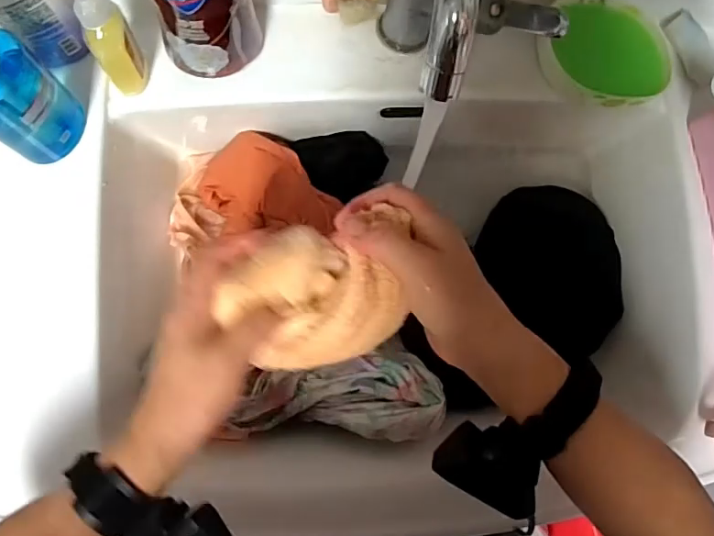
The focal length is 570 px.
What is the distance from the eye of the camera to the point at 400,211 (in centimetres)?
32.5

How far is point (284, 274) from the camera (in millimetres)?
315

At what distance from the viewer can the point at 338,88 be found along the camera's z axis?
47.5 centimetres

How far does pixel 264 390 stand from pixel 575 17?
447 mm

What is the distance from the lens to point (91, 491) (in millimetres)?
263

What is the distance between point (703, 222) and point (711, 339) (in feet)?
0.37

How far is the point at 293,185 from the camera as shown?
0.50 m

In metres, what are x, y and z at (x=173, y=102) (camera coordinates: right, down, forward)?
(-0.154, -0.140, 0.444)

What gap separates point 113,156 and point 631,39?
50.0cm

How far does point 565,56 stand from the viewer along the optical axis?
1.561 ft

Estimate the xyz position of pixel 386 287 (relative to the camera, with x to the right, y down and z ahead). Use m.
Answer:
(0.017, 0.011, 0.324)

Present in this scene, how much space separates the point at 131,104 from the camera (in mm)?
439

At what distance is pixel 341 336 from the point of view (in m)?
0.32

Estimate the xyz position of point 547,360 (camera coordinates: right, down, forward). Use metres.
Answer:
(0.106, 0.051, 0.297)

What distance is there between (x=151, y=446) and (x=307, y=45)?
35.3cm

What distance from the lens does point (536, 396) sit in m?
0.30
